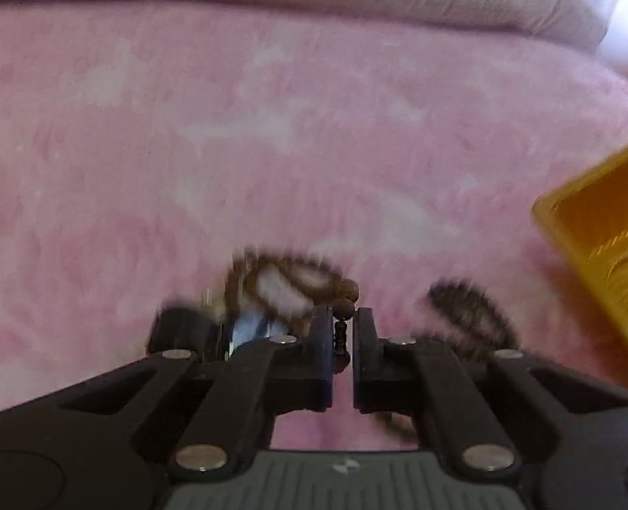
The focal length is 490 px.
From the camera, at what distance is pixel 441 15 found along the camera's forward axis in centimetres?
70.3

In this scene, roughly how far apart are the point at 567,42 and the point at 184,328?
3.145 ft

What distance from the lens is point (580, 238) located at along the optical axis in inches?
13.67

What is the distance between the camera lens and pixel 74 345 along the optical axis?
0.222m

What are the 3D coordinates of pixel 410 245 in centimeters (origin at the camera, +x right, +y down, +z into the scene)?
(6.6, -0.6, 33.4)

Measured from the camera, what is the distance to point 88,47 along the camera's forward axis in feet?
1.495

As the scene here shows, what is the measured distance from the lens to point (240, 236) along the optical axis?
12.17 inches

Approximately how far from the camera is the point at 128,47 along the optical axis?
0.470 m

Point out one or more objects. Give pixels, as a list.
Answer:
- brown bead strand (339, 338)

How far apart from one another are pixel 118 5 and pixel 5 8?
0.166 metres

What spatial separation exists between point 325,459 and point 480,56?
72.5 centimetres

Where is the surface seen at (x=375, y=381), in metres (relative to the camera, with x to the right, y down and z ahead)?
(0.013, 0.027, 0.100)

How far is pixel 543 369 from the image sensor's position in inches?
3.29

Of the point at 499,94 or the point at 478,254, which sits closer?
the point at 478,254

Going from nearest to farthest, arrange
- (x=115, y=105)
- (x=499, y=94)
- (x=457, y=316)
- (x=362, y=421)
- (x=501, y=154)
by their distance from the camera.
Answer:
1. (x=362, y=421)
2. (x=457, y=316)
3. (x=115, y=105)
4. (x=501, y=154)
5. (x=499, y=94)

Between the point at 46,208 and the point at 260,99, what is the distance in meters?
0.233

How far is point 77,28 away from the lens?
1.583 ft

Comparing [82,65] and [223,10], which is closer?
[82,65]
